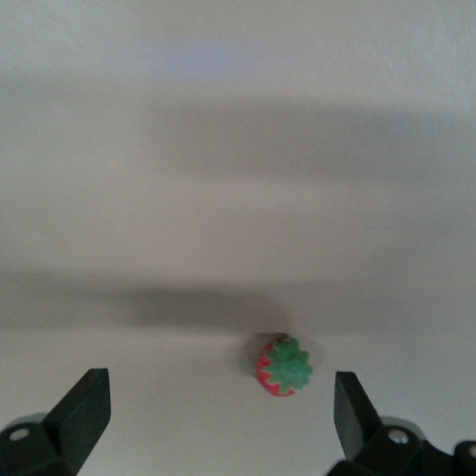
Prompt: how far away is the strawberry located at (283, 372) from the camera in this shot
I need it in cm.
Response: ~20.9 centimeters

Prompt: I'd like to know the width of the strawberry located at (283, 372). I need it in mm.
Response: ~29 millimeters

